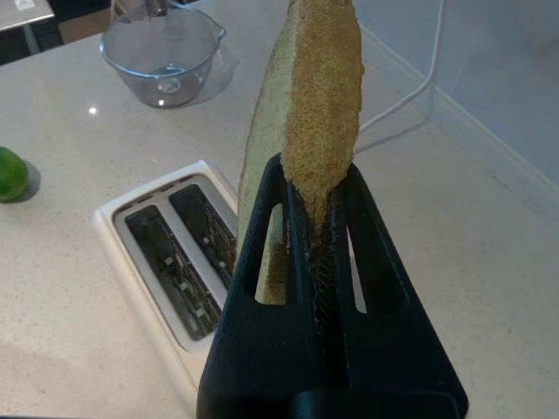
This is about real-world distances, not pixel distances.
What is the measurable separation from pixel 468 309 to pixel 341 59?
50.6cm

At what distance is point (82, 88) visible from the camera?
0.711 m

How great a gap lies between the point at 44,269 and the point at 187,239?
24.5 centimetres

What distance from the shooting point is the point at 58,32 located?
1.744 meters

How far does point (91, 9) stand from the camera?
214.3 centimetres

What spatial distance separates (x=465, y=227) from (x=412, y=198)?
0.075 metres

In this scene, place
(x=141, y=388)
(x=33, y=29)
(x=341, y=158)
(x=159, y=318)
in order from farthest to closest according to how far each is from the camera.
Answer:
(x=33, y=29) → (x=141, y=388) → (x=159, y=318) → (x=341, y=158)

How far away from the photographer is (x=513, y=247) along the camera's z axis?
607mm

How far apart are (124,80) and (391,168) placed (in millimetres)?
402

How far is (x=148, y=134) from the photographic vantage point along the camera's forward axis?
2.193 feet

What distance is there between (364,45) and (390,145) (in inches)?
7.81

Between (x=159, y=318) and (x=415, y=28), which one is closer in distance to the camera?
(x=159, y=318)

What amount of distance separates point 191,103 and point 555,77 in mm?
478

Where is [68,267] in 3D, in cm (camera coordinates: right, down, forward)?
(-24.7, 6.8, 54.5)

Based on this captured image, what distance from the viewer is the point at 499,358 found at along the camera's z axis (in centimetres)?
52.6

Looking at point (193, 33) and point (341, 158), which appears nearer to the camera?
point (341, 158)

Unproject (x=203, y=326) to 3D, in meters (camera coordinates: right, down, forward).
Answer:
(-0.058, 0.088, 0.358)

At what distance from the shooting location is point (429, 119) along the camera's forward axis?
0.721 metres

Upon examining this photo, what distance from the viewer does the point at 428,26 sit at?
2.134 feet

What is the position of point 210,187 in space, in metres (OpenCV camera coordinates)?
(-0.063, -0.020, 0.428)

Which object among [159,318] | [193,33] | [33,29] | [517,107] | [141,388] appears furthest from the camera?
[33,29]

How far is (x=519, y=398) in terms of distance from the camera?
1.652 ft

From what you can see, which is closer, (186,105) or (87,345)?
(87,345)
